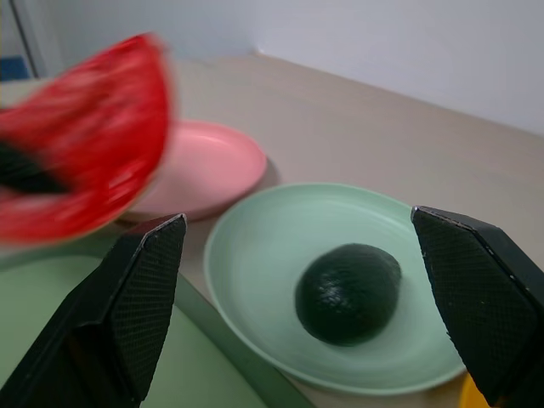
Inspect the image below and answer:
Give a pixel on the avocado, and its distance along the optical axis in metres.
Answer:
[348,292], 0.187 metres

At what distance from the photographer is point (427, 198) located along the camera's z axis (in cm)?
34.3

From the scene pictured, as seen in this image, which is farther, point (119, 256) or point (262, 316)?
point (262, 316)

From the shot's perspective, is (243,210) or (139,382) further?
(243,210)

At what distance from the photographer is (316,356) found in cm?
18.8

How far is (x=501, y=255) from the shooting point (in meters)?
0.066

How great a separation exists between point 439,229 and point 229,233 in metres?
0.187

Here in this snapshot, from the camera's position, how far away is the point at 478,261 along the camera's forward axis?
70 millimetres

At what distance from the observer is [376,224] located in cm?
28.9

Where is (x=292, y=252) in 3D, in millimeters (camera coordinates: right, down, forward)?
(19, 38, 257)

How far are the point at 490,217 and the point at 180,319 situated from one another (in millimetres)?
300

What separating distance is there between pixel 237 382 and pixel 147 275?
13.3 centimetres

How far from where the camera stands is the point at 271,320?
0.206m

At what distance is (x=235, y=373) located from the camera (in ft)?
0.595

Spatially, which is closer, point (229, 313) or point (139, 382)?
point (139, 382)

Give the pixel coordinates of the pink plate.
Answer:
(212, 166)

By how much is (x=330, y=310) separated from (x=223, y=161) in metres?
0.229

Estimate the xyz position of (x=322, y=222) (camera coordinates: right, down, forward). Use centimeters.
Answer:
(4.7, 1.6, 28.9)

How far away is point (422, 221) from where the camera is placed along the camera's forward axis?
9.6 cm
